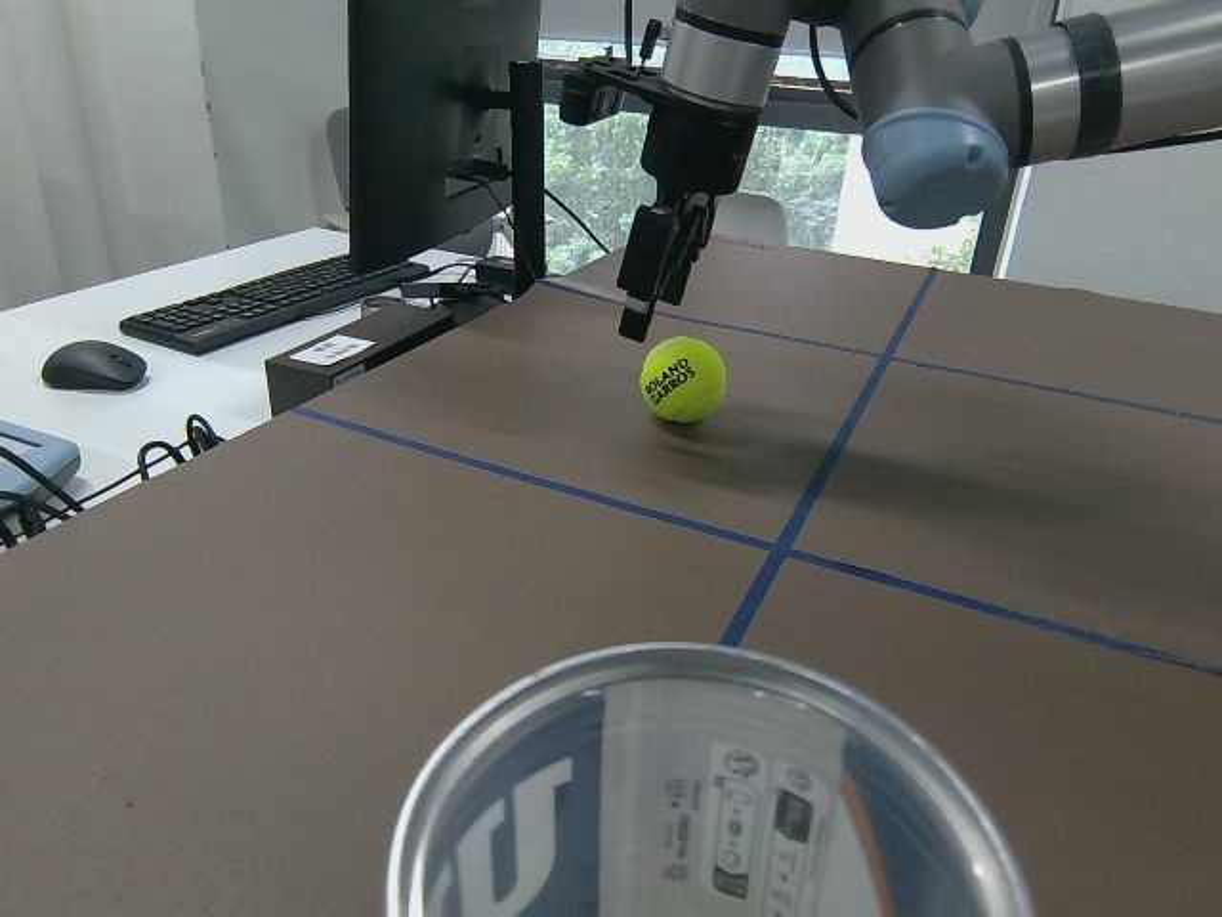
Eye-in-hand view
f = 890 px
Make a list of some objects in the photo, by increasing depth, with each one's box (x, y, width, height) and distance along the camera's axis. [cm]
1. yellow tennis ball: [640, 336, 86, 88]; 68.6 cm
2. blue-gray device: [0, 420, 80, 94]; 76.2 cm
3. black box: [265, 304, 189, 111]; 87.2 cm
4. black computer mouse: [42, 340, 105, 50]; 95.3 cm
5. black monitor: [348, 0, 194, 275]; 98.3 cm
6. black keyboard: [118, 254, 310, 101]; 110.0 cm

